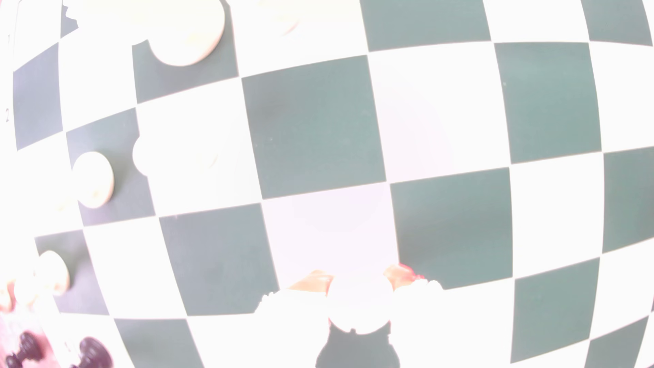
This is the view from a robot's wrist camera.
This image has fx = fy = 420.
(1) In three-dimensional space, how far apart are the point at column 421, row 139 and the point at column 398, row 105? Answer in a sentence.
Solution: Going straight from the point at column 421, row 139 to the point at column 398, row 105 covers 0.5 inches.
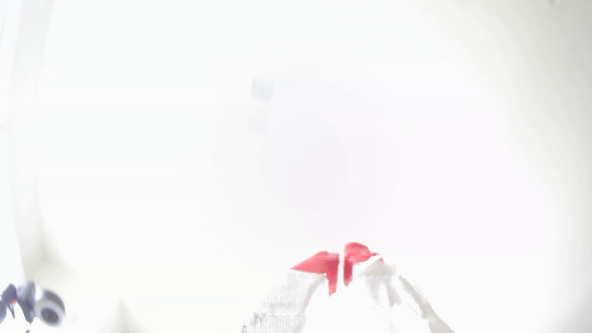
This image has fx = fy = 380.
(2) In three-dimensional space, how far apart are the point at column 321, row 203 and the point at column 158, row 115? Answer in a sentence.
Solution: Going straight from the point at column 321, row 203 to the point at column 158, row 115 covers 7.8 inches.
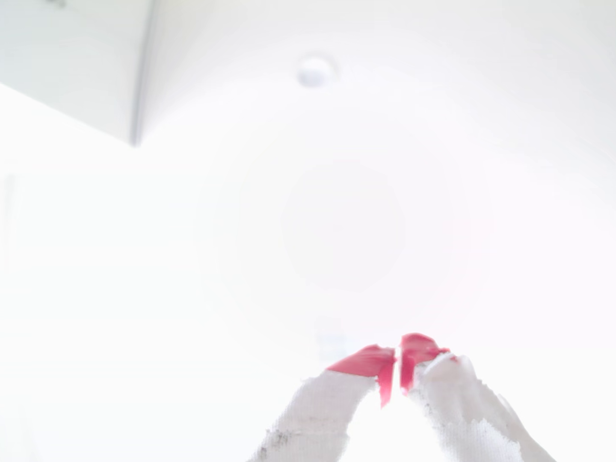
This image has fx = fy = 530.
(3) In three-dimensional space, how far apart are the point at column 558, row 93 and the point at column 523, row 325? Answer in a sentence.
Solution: Going straight from the point at column 558, row 93 to the point at column 523, row 325 covers 7.6 inches.
